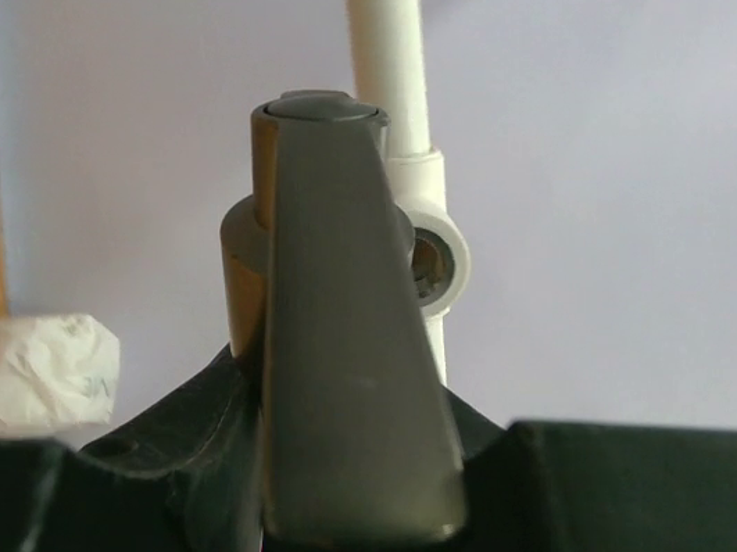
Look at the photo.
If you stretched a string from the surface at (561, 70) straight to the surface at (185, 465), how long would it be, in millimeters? about 706 mm
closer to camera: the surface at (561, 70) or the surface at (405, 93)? the surface at (405, 93)
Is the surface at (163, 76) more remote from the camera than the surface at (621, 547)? yes
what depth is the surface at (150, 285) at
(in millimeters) about 639 mm
